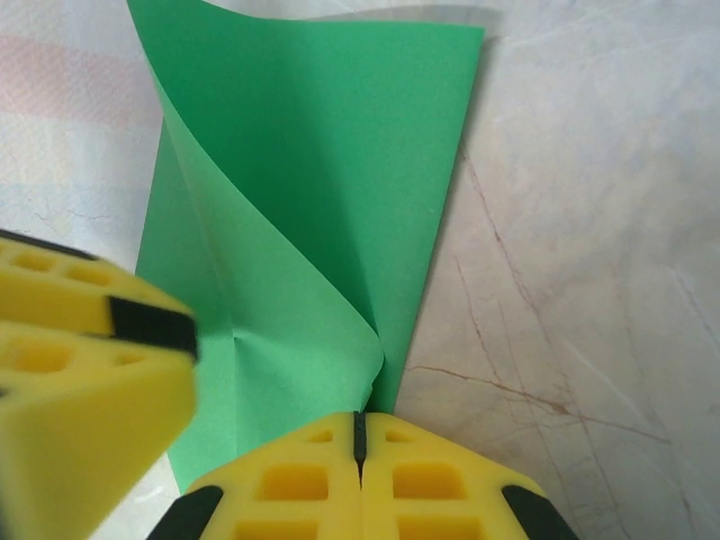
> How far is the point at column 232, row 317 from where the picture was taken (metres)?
0.118 metres
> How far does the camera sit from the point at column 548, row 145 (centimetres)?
6.5 centimetres
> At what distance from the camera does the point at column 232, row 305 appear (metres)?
0.116 metres
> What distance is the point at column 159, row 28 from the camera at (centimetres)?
10.6 centimetres
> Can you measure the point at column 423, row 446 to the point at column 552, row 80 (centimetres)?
6.1 centimetres
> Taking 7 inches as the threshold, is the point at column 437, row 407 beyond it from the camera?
No
